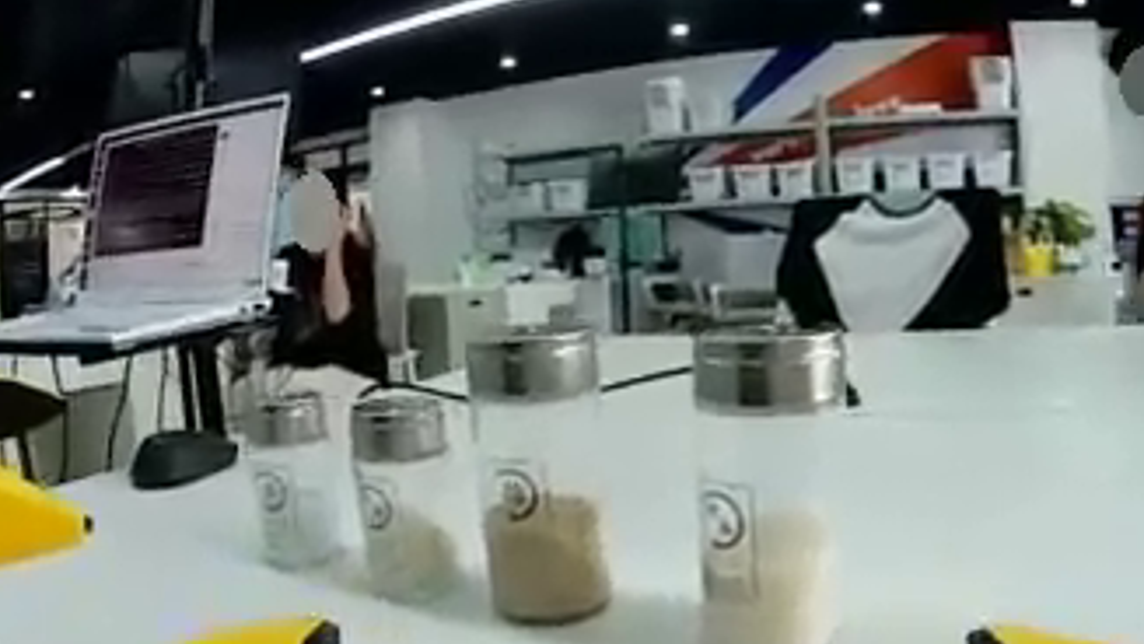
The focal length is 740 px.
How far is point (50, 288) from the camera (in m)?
5.555
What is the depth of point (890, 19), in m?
5.097
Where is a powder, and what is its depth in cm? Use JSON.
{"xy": [547, 575], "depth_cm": 28.6}
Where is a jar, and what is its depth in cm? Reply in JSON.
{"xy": [533, 376], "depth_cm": 28.3}
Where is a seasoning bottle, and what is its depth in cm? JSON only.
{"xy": [400, 446], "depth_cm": 31.1}
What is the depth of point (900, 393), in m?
0.730
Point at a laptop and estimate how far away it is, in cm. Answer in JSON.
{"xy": [183, 190], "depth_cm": 77.8}
